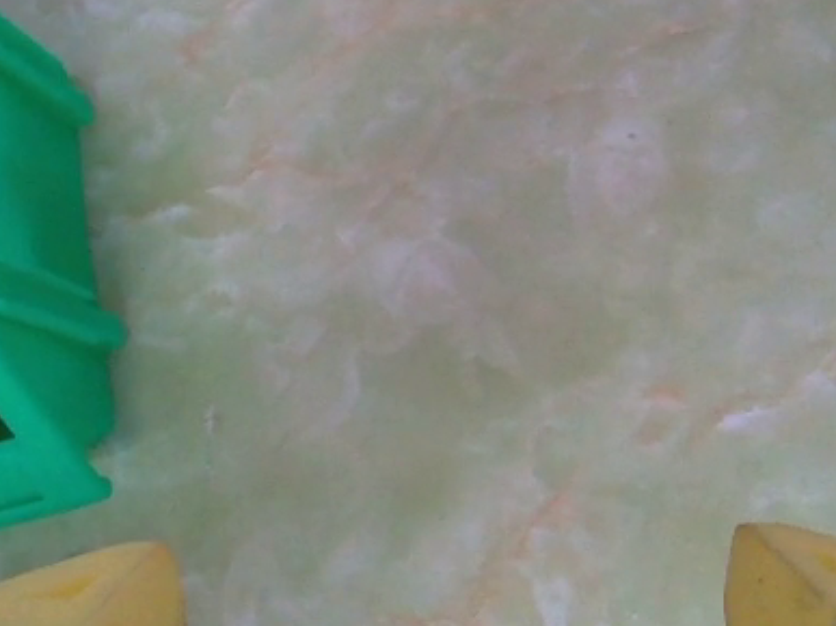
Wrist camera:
Operator: What distance is the green bin located at [20, 286] from the camera at?
A) 24 cm
B) 14 cm
Robot: A
Operator: I'm aiming for the green bin located at [20, 286]: left or right from here?
A) left
B) right
Robot: A
